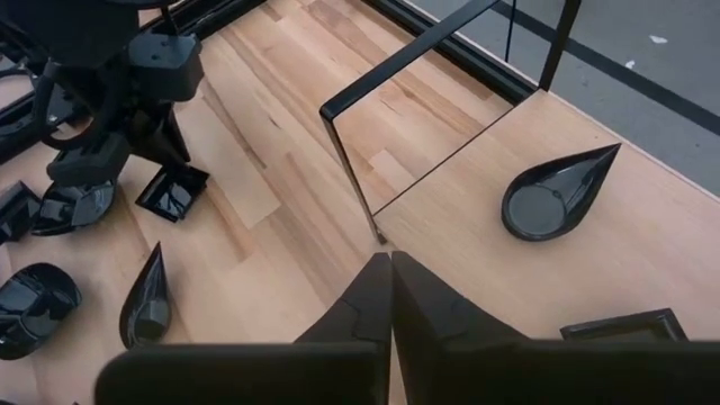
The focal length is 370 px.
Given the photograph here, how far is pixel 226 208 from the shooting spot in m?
0.382

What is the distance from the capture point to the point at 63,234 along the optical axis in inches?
15.79

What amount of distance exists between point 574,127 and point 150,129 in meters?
0.365

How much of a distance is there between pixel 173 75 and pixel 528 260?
1.010 ft

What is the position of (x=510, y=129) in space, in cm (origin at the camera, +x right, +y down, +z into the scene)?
(13.1, -6.5, 31.6)

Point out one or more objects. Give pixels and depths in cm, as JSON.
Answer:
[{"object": "table", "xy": [242, 287], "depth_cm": 34.0}, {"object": "teardrop plate", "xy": [557, 195], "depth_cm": 26.5}]

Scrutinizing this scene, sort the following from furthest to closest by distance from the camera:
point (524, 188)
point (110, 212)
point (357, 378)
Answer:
point (110, 212)
point (524, 188)
point (357, 378)

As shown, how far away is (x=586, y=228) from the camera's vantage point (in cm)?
26.5

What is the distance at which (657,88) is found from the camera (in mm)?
1304

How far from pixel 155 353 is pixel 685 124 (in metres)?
1.665

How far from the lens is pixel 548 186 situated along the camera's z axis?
0.878 ft

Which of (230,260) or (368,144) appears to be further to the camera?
(368,144)

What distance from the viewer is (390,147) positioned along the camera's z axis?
383mm

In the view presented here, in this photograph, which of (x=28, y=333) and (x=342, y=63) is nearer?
(x=28, y=333)

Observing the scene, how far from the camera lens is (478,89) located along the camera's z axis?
15.67 inches

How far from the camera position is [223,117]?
443 mm

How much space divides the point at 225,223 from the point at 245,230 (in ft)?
0.082

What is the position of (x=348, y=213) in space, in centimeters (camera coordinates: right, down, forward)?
(-1.0, 0.7, 35.6)
